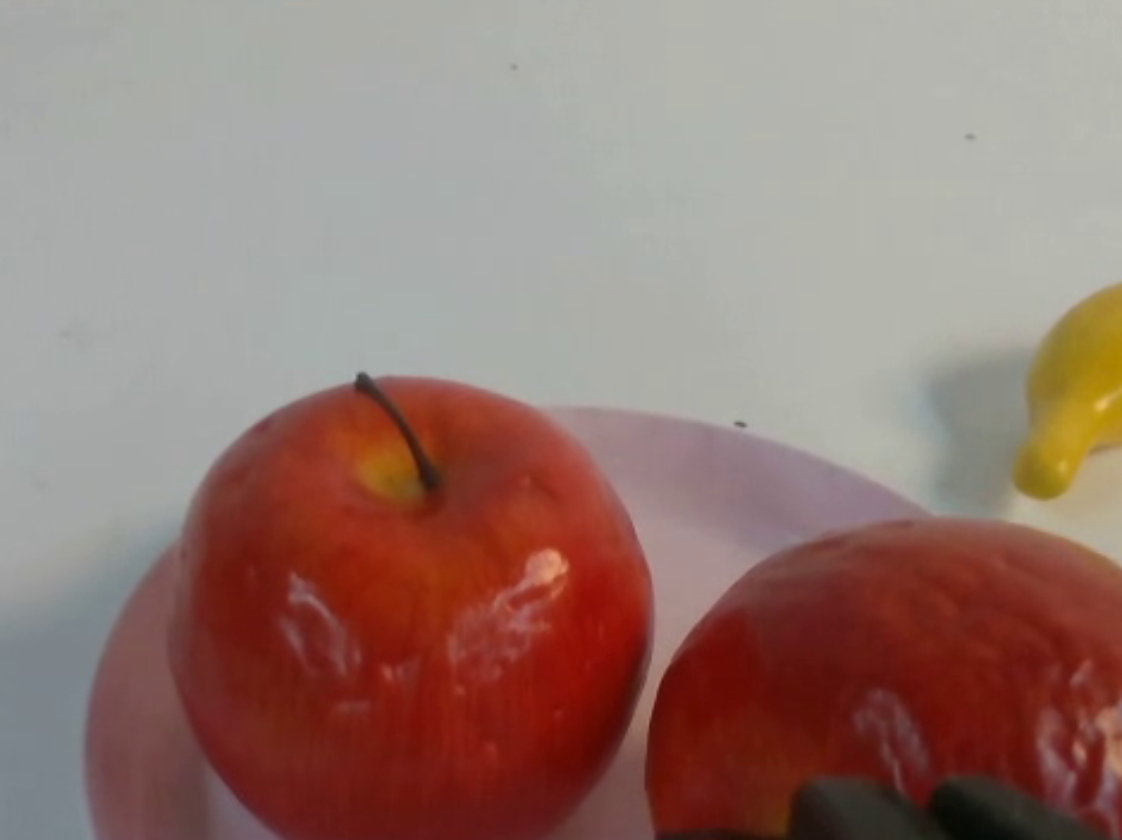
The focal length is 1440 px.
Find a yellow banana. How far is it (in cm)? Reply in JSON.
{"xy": [1080, 359], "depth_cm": 33.3}
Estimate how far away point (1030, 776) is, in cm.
17.0
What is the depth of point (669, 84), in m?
0.49
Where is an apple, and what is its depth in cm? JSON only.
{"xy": [411, 609], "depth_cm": 20.7}
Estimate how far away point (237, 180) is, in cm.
43.6
